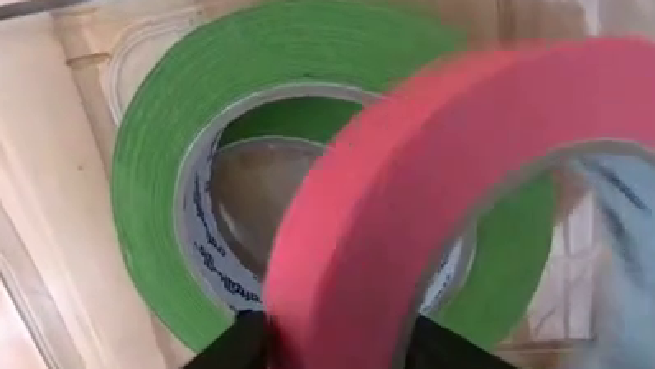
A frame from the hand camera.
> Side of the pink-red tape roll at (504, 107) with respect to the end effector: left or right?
Right
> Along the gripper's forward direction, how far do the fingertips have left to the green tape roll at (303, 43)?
1.5 inches
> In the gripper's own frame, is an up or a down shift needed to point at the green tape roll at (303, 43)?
Up
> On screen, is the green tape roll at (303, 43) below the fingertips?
No
